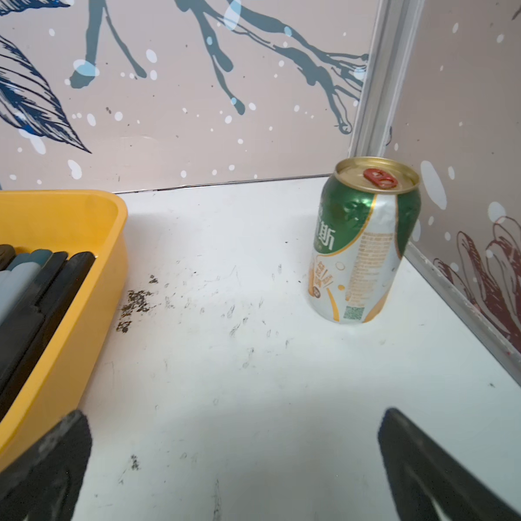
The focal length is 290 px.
**Question:** Width of the can greater than 5 centimetres?
A. No
B. Yes
**Answer:** B

**Question:** How far is the can from where the picture was taken?
A. 9.9 centimetres
B. 18.1 centimetres
**Answer:** B

